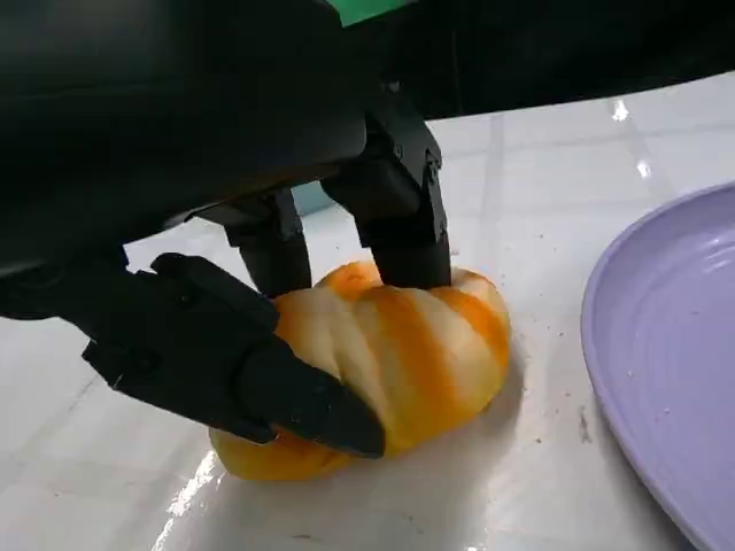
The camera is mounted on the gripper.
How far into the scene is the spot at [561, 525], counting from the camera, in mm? 123 mm
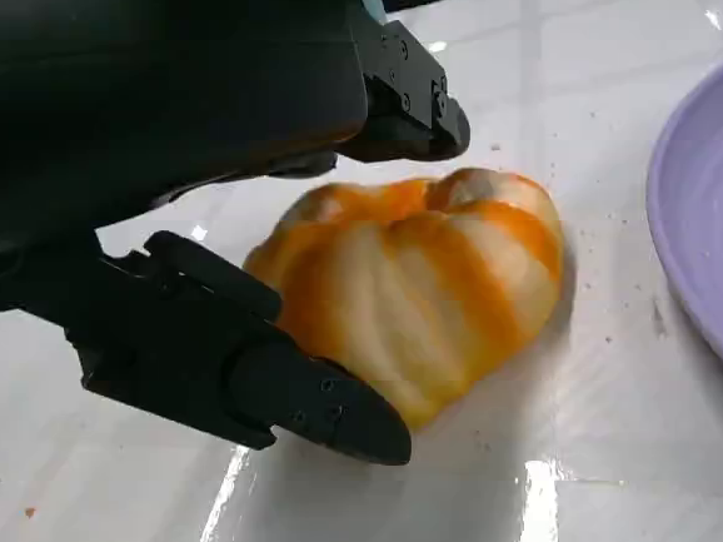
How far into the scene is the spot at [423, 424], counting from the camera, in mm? 144 mm
